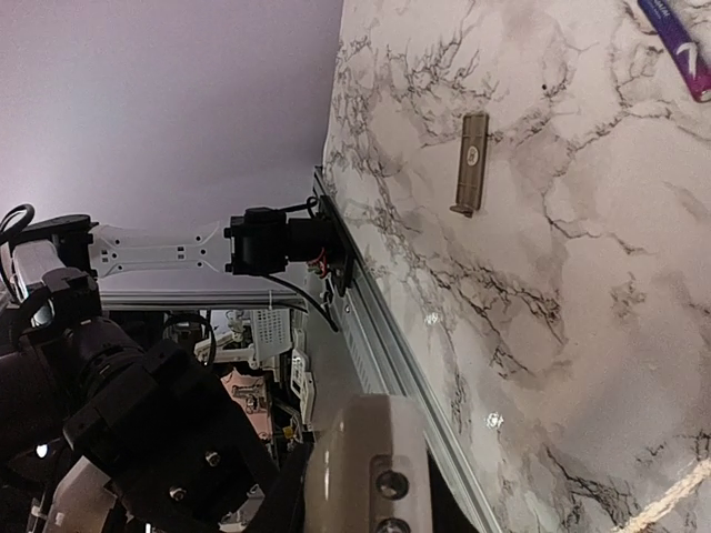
A string stretched from the spot at (176, 264) to the spot at (123, 28) would measure 17.0 in.
Checking the tan battery cover at (471, 163) against the spot at (176, 264), the farther from the camera turns out to be the spot at (176, 264).
Comparing the spot at (502, 160) with the spot at (644, 77), the object at greater depth is the spot at (502, 160).
The estimated depth of the spot at (149, 482) from the camera is 4.6 in.
The spot at (123, 28) appears at a camera distance of 19.2 in.
Of the spot at (183, 282) and the spot at (626, 422), the one nearer the lens is the spot at (626, 422).
Between the tan battery cover at (471, 163) and the spot at (644, 77), the distance is 4.7 in.
